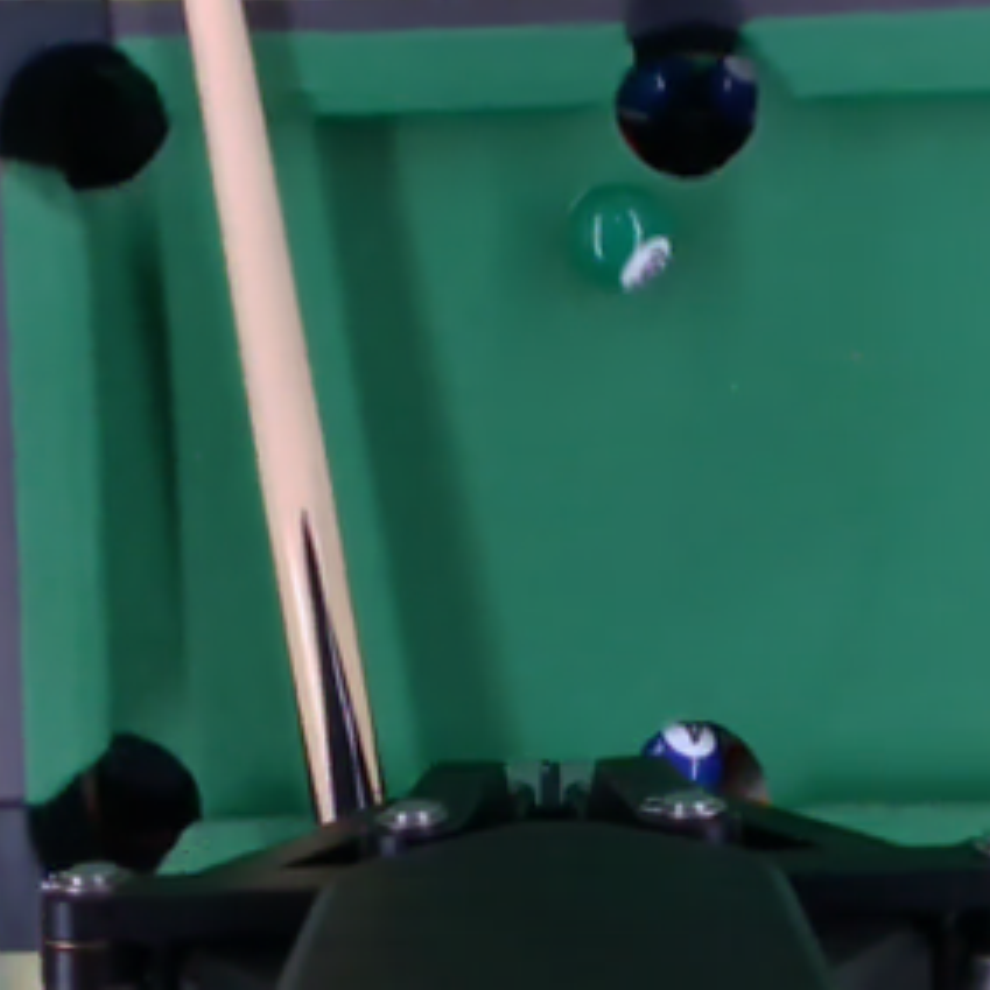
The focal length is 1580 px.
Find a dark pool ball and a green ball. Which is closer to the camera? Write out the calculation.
Dark pool ball: at (683, 92), depth ≈ 41.3 cm
Green ball: at (624, 236), depth ≈ 37.0 cm
Compare the depths: 37.0 < 41.3
Closer: green ball
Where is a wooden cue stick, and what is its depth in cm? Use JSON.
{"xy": [257, 257], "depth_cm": 36.4}
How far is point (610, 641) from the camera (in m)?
0.402
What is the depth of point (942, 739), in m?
0.401
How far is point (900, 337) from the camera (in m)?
0.392
